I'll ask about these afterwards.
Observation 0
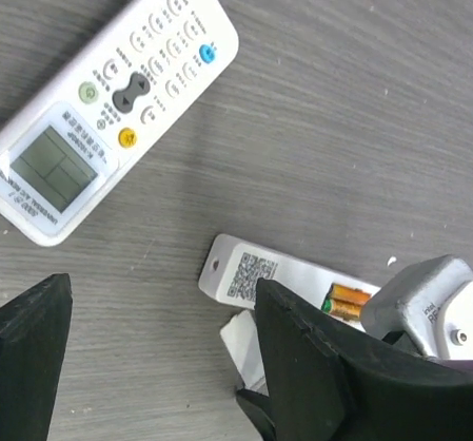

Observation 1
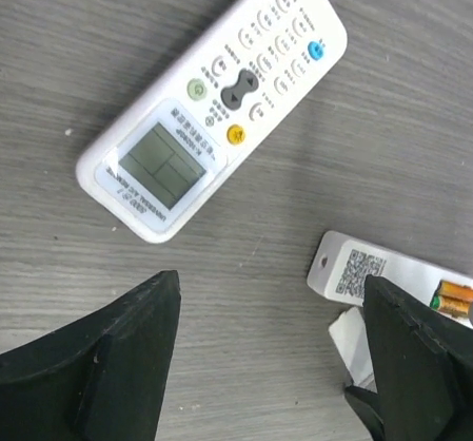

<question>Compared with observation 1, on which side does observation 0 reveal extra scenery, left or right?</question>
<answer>Right.</answer>
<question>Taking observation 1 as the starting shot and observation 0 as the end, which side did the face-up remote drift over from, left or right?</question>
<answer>Right.</answer>
